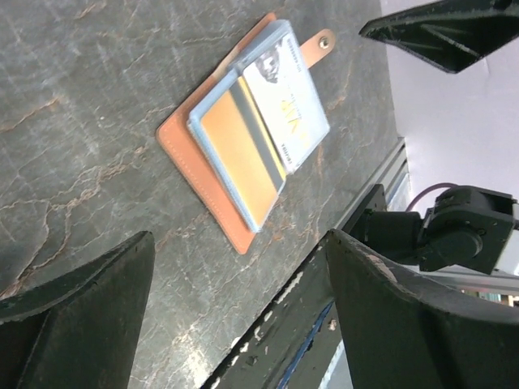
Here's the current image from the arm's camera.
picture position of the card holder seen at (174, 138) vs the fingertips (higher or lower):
higher
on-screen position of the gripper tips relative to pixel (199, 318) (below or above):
above
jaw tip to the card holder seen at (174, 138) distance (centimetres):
7.5
